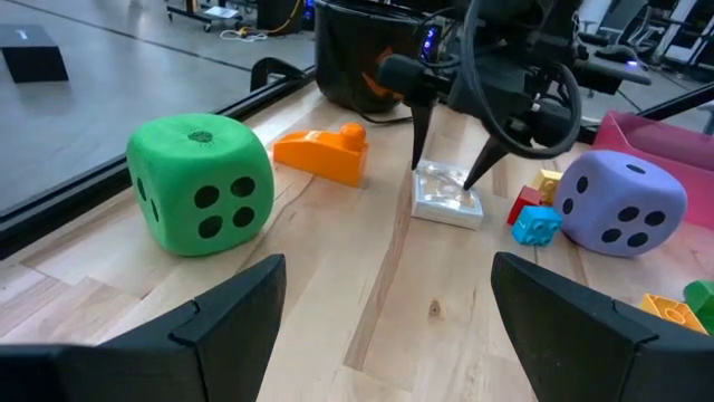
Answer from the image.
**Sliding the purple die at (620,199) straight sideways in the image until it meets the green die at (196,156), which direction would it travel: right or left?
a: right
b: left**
b

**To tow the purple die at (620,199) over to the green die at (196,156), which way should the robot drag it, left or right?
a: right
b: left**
b

